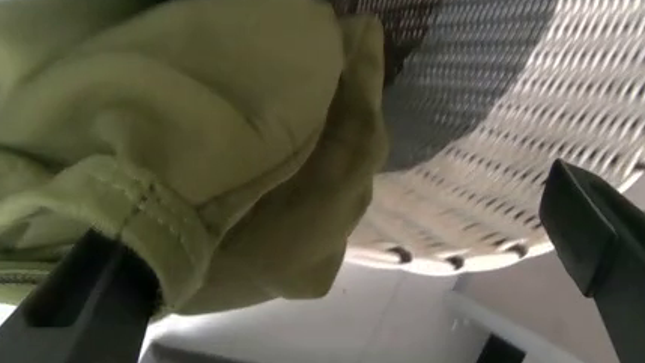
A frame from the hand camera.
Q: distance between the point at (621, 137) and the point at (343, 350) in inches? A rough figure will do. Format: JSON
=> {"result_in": 27}
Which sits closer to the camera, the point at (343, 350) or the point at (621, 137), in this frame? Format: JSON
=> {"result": "point at (621, 137)"}
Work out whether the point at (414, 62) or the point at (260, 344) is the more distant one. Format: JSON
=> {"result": "point at (260, 344)"}
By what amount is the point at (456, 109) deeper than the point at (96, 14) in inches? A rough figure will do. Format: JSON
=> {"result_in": 11}
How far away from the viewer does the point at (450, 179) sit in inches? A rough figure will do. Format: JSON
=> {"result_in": 14}
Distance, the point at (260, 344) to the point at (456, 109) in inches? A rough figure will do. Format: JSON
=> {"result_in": 20}
